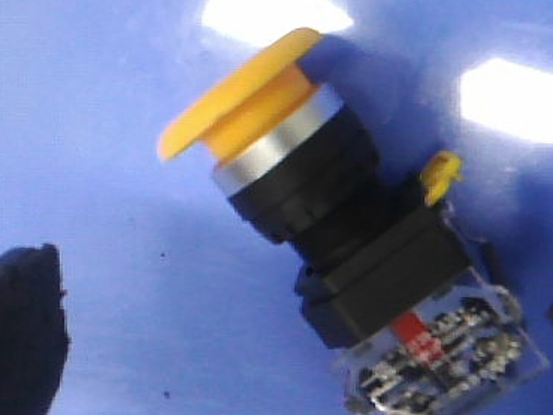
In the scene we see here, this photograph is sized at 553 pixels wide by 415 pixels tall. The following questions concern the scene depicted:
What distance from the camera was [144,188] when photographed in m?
0.154

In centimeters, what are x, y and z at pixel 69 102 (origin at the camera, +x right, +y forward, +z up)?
(-4.3, 15.4, 2.2)

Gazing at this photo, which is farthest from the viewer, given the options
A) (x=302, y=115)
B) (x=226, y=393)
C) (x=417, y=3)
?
(x=226, y=393)

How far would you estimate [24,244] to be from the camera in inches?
6.36

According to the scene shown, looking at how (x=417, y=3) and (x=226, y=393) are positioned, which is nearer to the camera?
(x=417, y=3)

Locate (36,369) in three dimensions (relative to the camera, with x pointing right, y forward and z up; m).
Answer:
(-0.031, 0.101, -0.021)

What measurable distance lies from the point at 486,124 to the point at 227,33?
5.4 centimetres

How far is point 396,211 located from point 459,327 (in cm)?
2.2

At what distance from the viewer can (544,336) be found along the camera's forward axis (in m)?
0.144

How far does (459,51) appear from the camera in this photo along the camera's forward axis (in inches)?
5.39

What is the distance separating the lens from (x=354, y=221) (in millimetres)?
121

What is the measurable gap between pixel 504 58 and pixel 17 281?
0.307 ft

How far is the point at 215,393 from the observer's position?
0.521ft

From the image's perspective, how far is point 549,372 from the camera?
145 millimetres

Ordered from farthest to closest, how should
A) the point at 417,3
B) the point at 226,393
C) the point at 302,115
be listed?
the point at 226,393 → the point at 417,3 → the point at 302,115

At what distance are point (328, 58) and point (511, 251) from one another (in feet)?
0.170

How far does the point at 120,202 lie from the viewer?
0.156m

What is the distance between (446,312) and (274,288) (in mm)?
40

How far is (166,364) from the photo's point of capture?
0.525 ft

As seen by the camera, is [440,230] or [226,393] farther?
[226,393]

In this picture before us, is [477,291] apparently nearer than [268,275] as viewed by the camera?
Yes

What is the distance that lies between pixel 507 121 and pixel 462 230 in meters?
0.023

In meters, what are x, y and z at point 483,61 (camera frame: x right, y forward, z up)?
(0.040, 0.137, 0.028)
